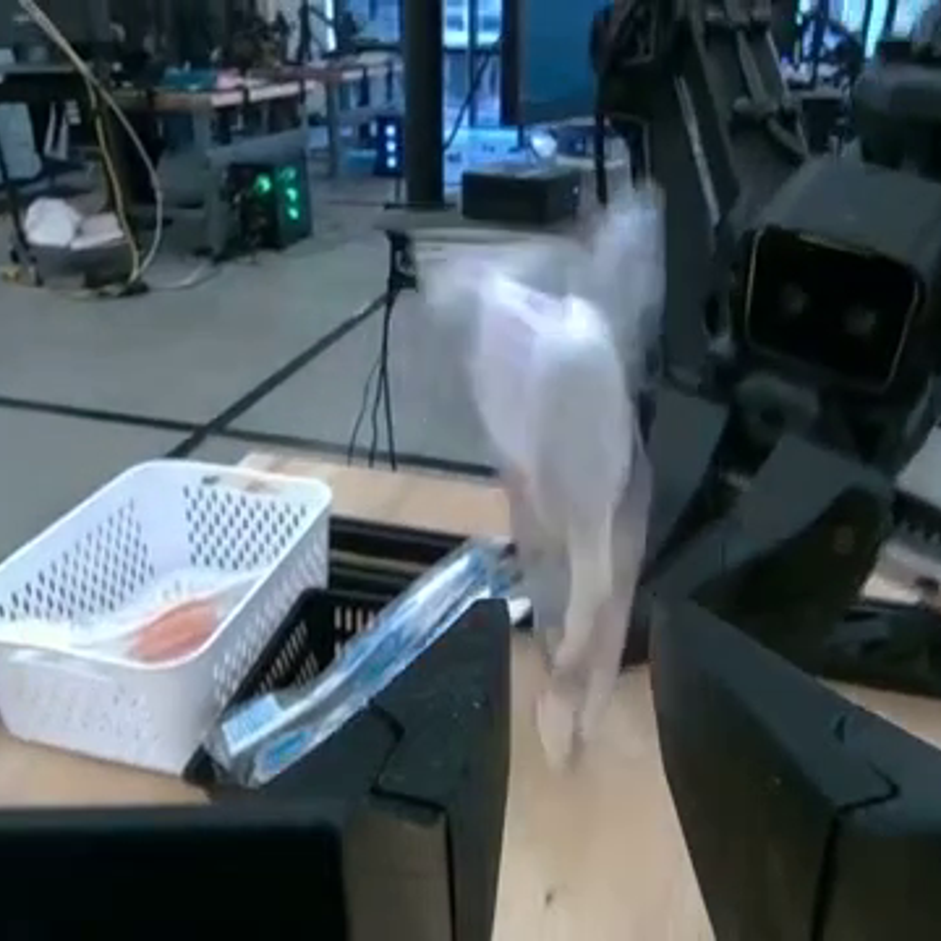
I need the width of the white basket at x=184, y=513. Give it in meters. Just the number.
0.203
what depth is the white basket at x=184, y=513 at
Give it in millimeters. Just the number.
587
